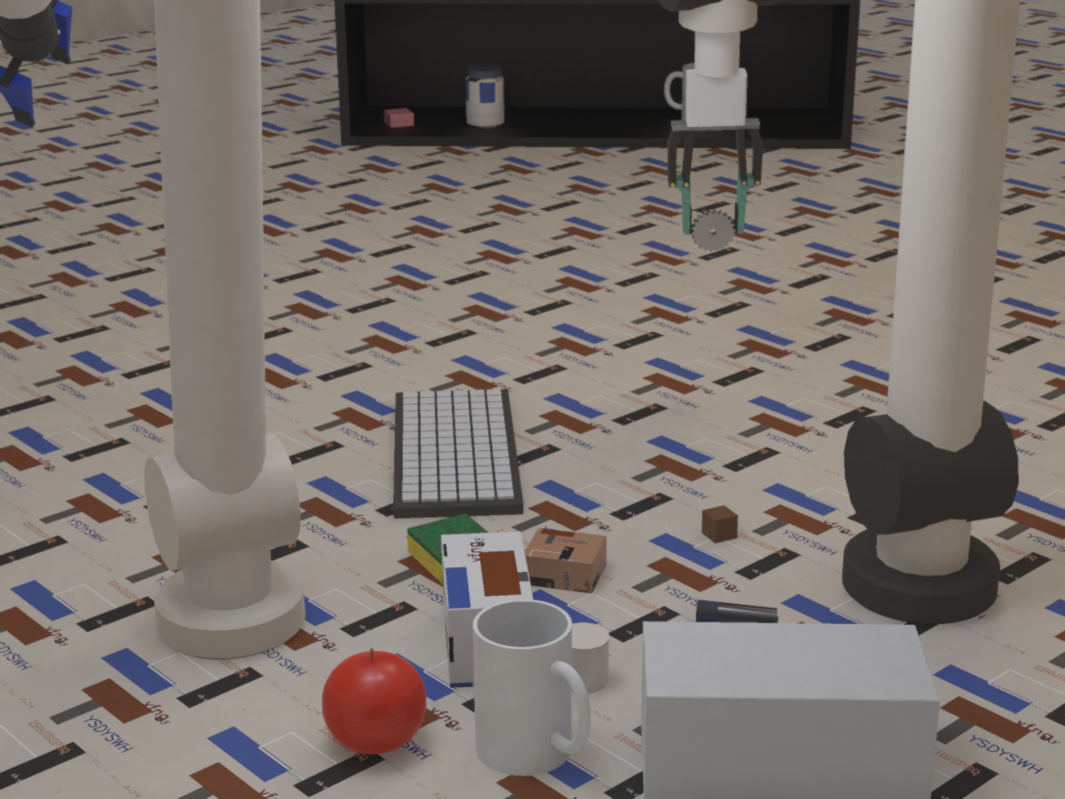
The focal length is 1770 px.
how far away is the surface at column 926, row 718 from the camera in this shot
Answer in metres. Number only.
1.29

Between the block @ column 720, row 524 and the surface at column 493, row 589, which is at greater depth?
block @ column 720, row 524

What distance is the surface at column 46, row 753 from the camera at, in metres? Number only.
1.39

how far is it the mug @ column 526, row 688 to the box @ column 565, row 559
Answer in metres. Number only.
0.30

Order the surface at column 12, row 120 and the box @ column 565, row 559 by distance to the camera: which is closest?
box @ column 565, row 559

